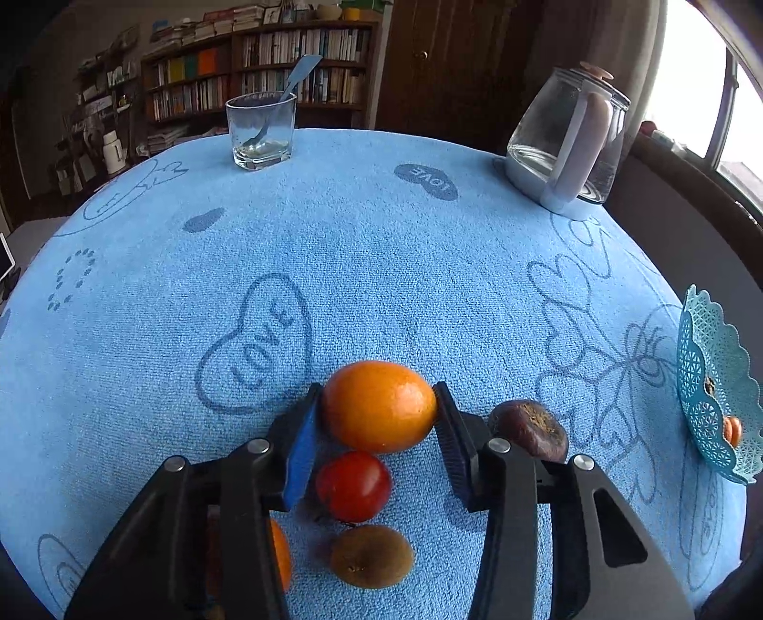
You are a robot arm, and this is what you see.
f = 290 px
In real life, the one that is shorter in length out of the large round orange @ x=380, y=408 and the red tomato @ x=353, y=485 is the red tomato.
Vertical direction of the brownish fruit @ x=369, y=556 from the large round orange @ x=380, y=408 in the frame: down
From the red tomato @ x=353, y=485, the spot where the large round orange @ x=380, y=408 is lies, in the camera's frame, 0.9 cm to the right, 2.7 cm up and 0.8 cm forward.
